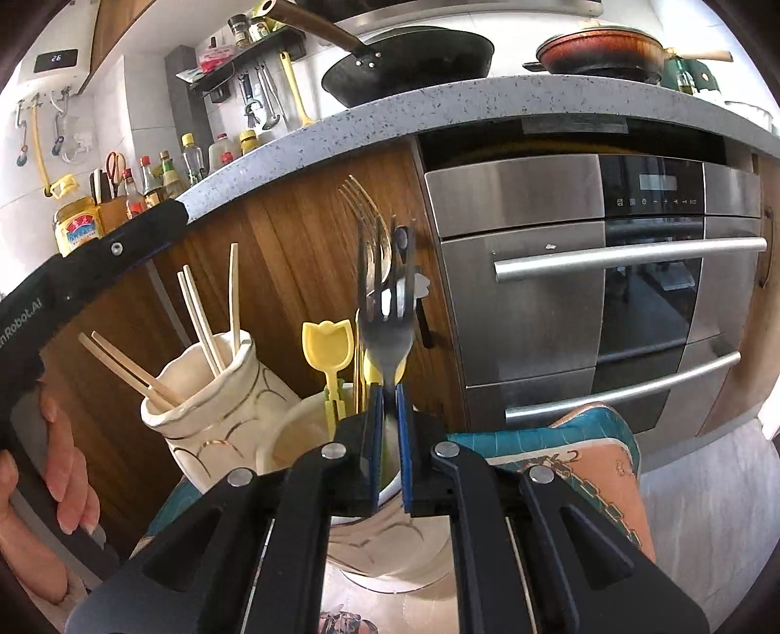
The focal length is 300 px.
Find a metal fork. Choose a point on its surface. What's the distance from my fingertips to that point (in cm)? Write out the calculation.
Where the fingertips would meet: pixel (388, 402), depth ≈ 12.9 cm
Metal fork: pixel (388, 335), depth ≈ 13.1 cm
Forward = object depth - fingertip depth = 13.1 - 12.9 = 0.2 cm
Right of the fingertips ≈ 0.0 cm
Down from the fingertips ≈ -3.0 cm
Straight-line distance = √(forward² + right² + down²) = √(0.2² + 0.0² + (-3.0)²) = 3.0 cm
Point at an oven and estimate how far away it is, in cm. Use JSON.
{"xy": [599, 287], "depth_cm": 30.0}
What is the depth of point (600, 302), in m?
0.309
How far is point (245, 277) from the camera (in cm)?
39.0
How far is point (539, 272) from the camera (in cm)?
27.1
